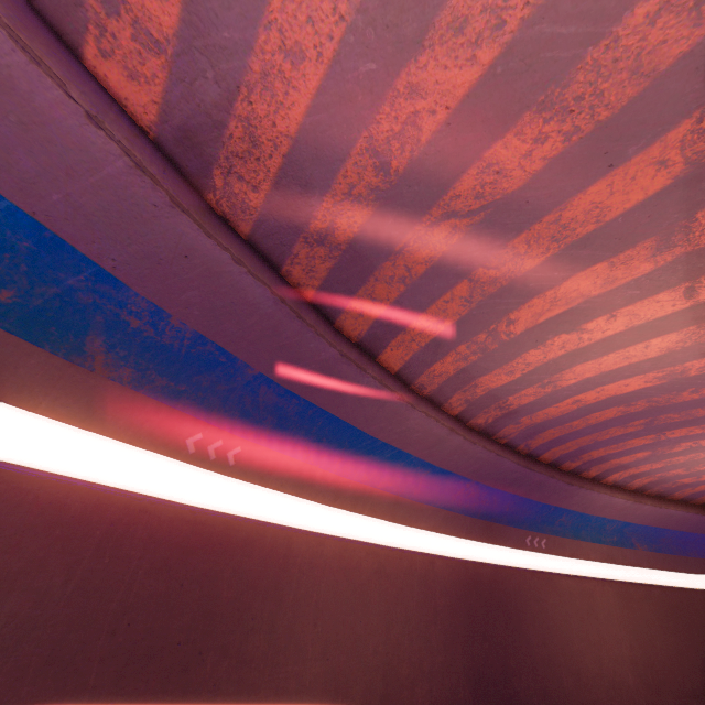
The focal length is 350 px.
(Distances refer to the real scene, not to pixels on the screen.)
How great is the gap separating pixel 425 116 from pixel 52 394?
6975 mm

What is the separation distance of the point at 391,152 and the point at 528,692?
62.8 feet

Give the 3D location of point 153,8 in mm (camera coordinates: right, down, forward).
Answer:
(-2217, -3838, 3930)

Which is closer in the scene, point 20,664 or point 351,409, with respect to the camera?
point 20,664

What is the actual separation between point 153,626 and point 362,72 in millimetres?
9479

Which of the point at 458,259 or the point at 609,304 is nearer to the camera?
the point at 458,259

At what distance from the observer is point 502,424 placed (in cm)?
1266

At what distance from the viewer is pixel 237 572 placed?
794cm

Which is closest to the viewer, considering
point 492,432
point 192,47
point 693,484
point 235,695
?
point 192,47

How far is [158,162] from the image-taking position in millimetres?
4879

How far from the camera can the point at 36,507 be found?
541cm

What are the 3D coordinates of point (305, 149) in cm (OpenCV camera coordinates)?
(-69, -300, 520)

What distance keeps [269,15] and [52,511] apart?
7.53 m

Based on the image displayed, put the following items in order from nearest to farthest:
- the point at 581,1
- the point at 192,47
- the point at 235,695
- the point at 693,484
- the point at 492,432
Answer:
the point at 581,1
the point at 192,47
the point at 235,695
the point at 492,432
the point at 693,484

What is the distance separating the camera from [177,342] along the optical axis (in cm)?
659

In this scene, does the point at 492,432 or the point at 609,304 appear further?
the point at 492,432

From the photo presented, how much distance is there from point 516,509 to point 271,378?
13.9 metres

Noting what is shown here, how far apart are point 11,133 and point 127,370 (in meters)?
3.61

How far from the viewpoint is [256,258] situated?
6328 mm

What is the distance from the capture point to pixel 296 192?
5711mm

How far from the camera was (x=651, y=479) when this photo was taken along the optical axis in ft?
55.7

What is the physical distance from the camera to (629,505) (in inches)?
692

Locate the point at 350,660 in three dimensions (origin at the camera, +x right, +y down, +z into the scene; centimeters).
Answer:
(-4, 837, 958)
